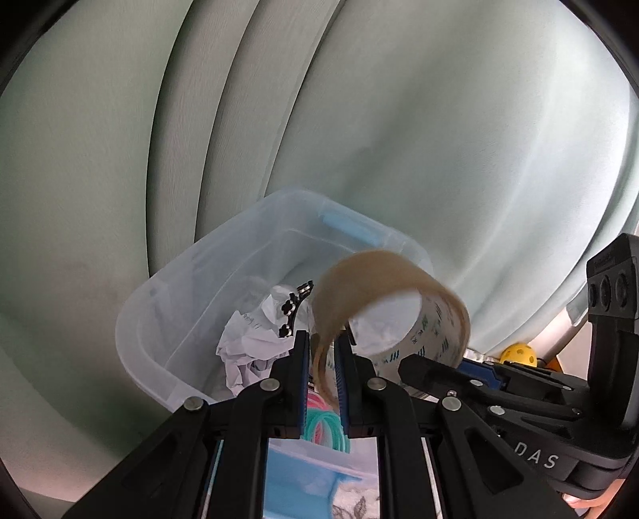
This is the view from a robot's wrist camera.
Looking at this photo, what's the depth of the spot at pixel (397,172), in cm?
27 cm
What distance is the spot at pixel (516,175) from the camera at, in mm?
212 mm
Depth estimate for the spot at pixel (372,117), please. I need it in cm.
24 cm
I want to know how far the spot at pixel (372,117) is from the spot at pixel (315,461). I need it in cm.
31 cm
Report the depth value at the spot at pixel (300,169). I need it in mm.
277 mm
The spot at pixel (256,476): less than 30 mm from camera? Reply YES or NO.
NO
